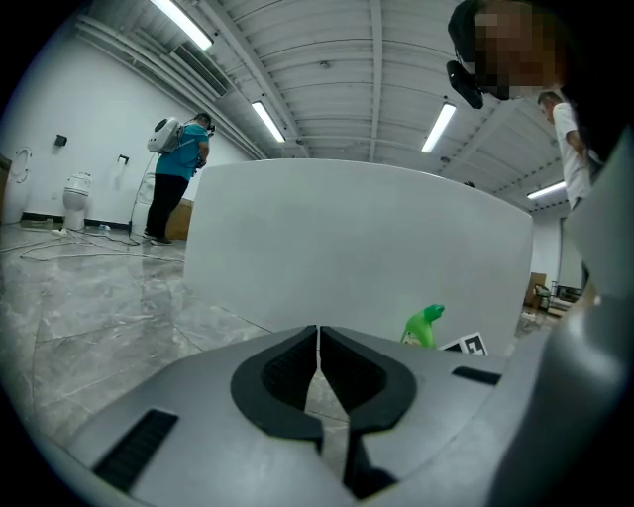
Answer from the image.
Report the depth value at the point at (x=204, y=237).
Maybe 54.1 centimetres.
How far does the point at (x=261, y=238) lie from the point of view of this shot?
Somewhere near 46.2 centimetres.
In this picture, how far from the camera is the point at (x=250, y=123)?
The point at (x=250, y=123) sits about 279.9 centimetres away.
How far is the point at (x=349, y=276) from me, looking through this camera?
39.3 centimetres or so.
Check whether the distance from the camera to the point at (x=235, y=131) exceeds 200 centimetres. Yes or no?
Yes
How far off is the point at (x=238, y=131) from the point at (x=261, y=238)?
Estimated: 401.8 centimetres.
